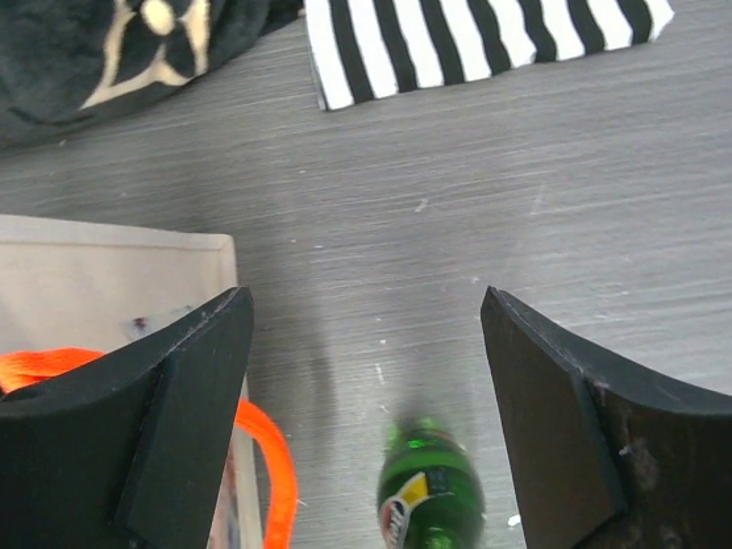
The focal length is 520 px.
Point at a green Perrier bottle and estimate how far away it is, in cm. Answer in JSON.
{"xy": [431, 508], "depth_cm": 26.6}
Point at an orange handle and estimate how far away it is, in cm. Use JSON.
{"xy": [16, 370], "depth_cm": 17.3}
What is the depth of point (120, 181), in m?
0.438
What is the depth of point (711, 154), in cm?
40.5
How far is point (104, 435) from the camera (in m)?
0.070
